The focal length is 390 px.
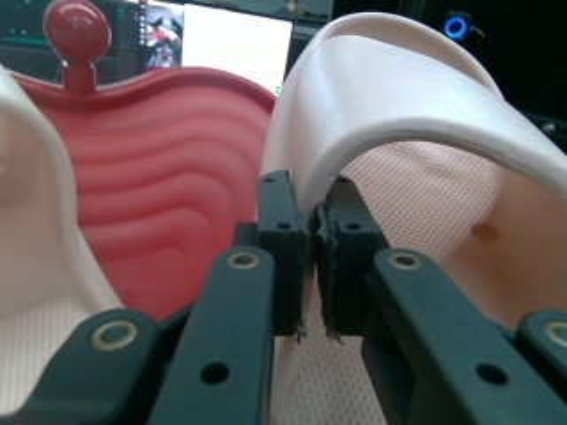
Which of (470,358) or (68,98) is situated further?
(68,98)

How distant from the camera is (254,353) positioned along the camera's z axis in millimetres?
54

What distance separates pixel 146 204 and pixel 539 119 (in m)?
1.12

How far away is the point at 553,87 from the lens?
975mm

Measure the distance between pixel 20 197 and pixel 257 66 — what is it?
5.400 feet

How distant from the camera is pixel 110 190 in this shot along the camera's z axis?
199 mm

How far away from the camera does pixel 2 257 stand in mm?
131

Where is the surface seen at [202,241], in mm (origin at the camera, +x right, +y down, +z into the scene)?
(-43, 16, 205)

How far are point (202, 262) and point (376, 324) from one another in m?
0.13

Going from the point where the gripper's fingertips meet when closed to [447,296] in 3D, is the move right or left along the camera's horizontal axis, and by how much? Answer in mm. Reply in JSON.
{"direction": "right", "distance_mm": 25}

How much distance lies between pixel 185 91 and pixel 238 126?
42 mm

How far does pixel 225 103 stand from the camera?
0.27m

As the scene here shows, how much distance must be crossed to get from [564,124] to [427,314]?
115.9 centimetres

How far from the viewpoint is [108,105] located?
22.0cm

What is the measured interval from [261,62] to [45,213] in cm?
164.2

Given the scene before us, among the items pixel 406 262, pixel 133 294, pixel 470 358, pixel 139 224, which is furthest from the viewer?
pixel 139 224

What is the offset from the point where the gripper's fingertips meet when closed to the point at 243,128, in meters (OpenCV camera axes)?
(-0.030, -0.053, 0.155)

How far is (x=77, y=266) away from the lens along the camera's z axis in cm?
13.3

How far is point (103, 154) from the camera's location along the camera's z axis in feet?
0.68

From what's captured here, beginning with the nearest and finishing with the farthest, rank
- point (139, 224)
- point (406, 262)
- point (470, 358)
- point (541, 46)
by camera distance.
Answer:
point (470, 358) < point (406, 262) < point (139, 224) < point (541, 46)

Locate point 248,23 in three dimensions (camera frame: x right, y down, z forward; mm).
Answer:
(-140, -763, 1548)

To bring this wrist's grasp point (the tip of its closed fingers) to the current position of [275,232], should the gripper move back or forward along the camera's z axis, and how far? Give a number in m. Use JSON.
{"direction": "back", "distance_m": 0.025}

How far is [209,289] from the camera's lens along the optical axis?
6.7 cm

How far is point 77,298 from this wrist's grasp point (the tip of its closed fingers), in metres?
0.08

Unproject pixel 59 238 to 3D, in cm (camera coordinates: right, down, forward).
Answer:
(-8.2, 0.9, 13.8)

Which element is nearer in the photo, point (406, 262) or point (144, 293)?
point (406, 262)
